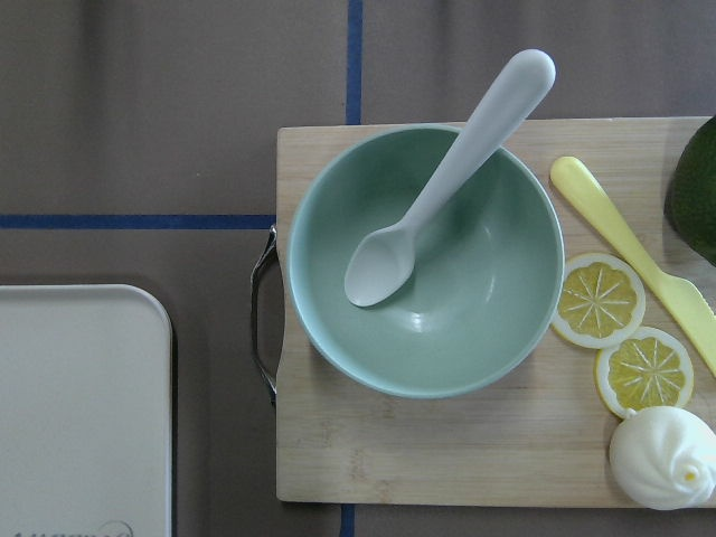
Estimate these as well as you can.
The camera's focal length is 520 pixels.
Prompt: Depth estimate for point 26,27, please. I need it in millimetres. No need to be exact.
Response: 366 mm.

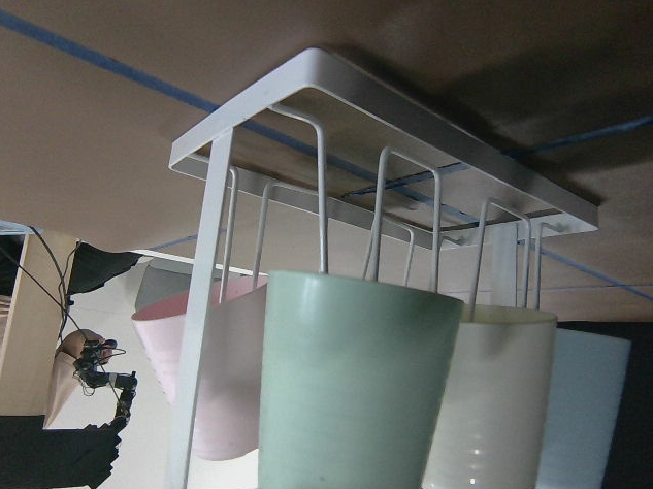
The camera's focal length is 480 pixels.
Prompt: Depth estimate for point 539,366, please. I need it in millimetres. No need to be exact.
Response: 205 mm.

